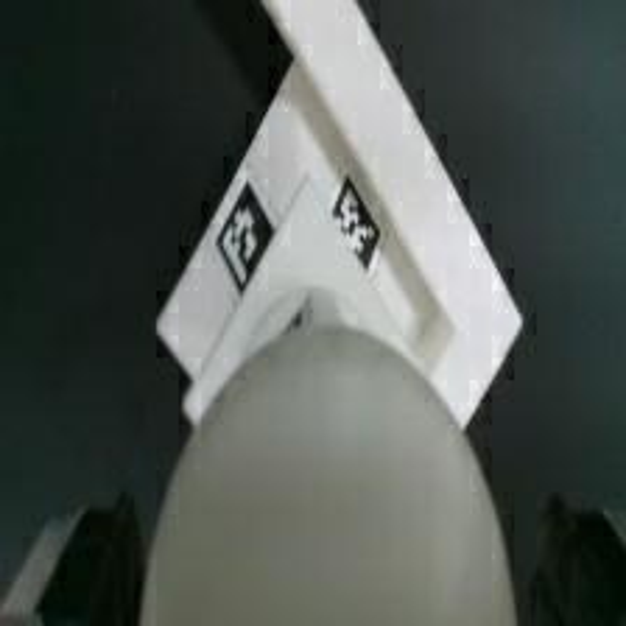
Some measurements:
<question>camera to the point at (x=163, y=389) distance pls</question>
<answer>20 cm</answer>
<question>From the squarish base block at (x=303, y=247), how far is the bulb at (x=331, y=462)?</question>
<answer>7 cm</answer>
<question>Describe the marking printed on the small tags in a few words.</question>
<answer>blocky black-and-white code pattern</answer>
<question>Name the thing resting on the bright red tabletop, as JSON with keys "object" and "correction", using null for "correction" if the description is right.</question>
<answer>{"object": "white angular pieces", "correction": "the surface is dark, not bright red"}</answer>
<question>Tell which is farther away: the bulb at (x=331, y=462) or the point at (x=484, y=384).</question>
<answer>the point at (x=484, y=384)</answer>
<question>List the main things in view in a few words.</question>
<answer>rounded pale object, white angular pieces, printed tags, dark gripper fingers, dark surface</answer>
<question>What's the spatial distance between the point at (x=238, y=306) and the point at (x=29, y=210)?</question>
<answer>11 cm</answer>
